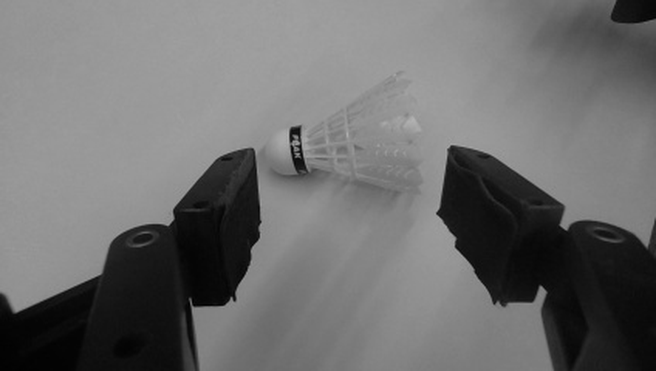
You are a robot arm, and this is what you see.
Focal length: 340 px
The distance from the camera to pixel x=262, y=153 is 7.8 in.
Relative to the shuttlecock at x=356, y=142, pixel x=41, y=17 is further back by 2.5 in.
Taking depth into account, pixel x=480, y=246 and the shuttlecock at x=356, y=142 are 3.4 in apart.
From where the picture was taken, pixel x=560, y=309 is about 2.8 in away.
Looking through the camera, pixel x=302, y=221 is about 7.2 in away.
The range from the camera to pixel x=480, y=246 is 3.5 in.
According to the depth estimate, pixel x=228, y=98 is 8.4 in from the camera.
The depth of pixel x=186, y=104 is 8.2 in.
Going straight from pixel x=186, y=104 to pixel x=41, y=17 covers 4.9 in.
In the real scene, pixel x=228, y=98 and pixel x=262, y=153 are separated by 1.8 in, point to point.
